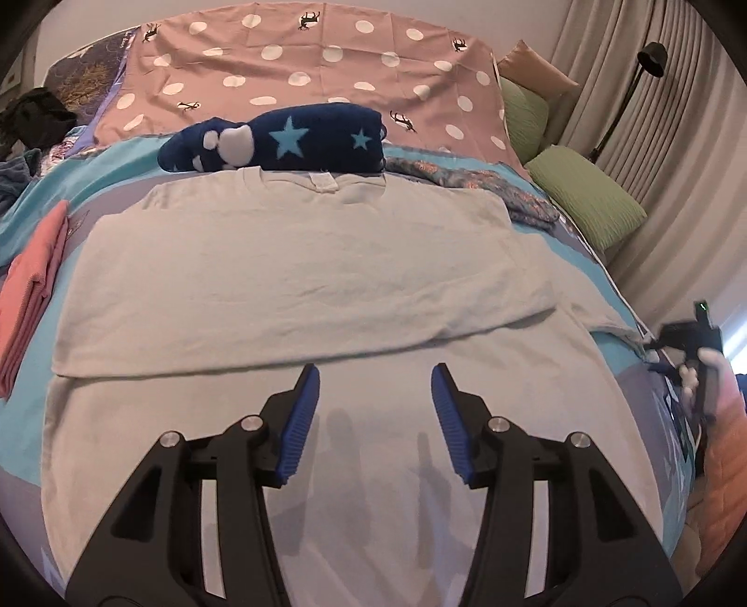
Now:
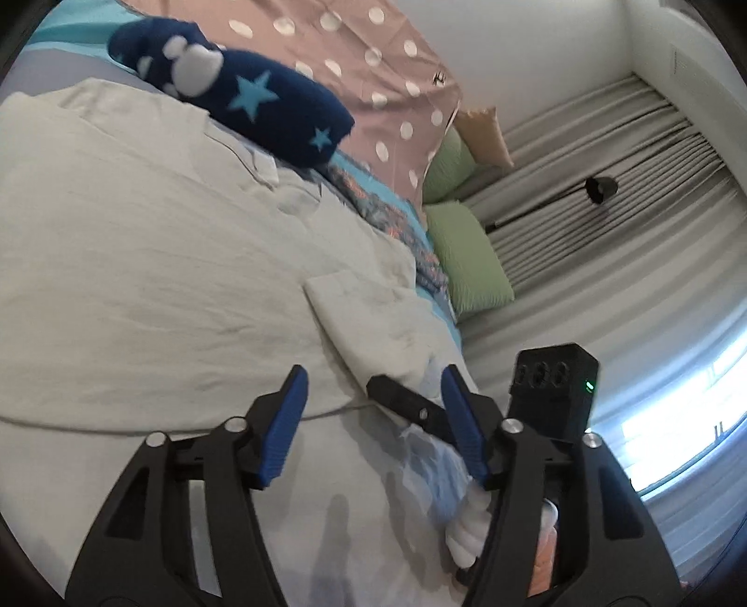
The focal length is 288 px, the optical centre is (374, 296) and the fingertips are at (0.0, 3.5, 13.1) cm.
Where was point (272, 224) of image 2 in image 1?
[337, 214]
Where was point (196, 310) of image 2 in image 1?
[275, 284]
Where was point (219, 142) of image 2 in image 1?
[276, 180]
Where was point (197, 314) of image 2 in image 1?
[278, 287]
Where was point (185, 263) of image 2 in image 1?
[264, 258]
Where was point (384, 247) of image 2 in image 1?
[465, 200]
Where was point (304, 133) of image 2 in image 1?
[346, 143]
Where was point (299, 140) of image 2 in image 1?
[347, 150]
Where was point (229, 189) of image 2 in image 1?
[293, 205]
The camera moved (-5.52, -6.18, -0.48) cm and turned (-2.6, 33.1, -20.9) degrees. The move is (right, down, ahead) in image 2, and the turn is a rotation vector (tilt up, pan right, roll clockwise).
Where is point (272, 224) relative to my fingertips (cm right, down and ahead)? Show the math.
Match in image 1: (337, 214)
Lens distortion: small
With the camera's turn undone = (337, 214) rotated by (2.6, -33.1, 20.9) degrees = (181, 131)
Shift in y = 131 - 224 = -93 px
Pixels from centre = 131 - 296 = -165 px
Depth = (focal length * move down - pixels from centre * move ahead) / shift = (288 * (-6.18) - (-165) * (-0.48)) / (-93) = (-1779.84 - 79.2) / (-93) = -1859.04 / (-93) = 20.0 cm
Right of the camera ≈ -7.6 cm
Down from the camera ≈ -5.4 cm
Offset = (right, down, depth) - fingertips = (-7.6, -5.4, 20.0) - (0.0, 3.5, 13.1) = (-7.6, -8.9, 6.9) cm
If I closed now, would that point be between the fingertips? no
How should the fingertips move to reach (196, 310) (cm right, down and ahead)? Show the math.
Match in image 1: (275, 284)
Lens distortion: too large to triangulate
Depth by eye ≈ 12.5 cm
Right of the camera ≈ -8.9 cm
Down from the camera ≈ 0.7 cm
Offset = (right, down, depth) - fingertips = (-8.9, 0.7, 12.5) - (0.0, 3.5, 13.1) = (-8.9, -2.8, -0.6) cm
If I closed now, would that point be between the fingertips? no
